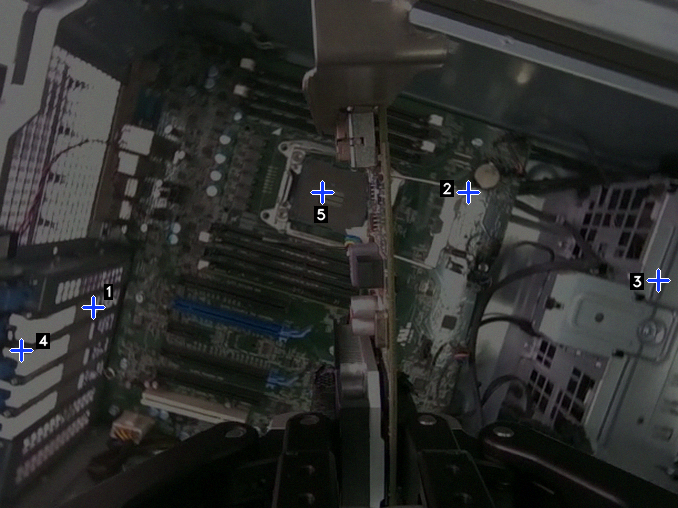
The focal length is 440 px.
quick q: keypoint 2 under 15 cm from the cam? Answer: No.
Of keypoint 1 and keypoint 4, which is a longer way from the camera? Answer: keypoint 1
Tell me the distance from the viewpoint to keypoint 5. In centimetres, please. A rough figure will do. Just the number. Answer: 34
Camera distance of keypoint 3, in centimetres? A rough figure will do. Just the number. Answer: 28
